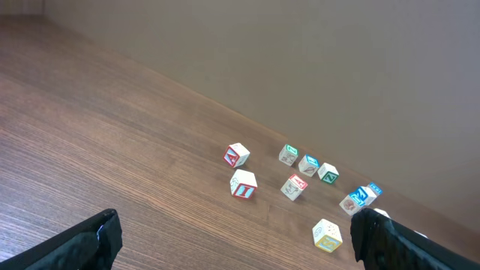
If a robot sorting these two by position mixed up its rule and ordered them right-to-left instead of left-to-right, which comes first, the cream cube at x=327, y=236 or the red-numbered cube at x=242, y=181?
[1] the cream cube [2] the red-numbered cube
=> 1
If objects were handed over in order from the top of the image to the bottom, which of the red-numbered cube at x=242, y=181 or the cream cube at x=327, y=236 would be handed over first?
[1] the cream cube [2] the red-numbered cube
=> 2
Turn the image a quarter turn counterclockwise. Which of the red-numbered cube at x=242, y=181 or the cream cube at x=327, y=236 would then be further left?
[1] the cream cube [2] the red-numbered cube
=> 2
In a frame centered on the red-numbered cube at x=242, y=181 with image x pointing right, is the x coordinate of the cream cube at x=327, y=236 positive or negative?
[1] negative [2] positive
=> 2
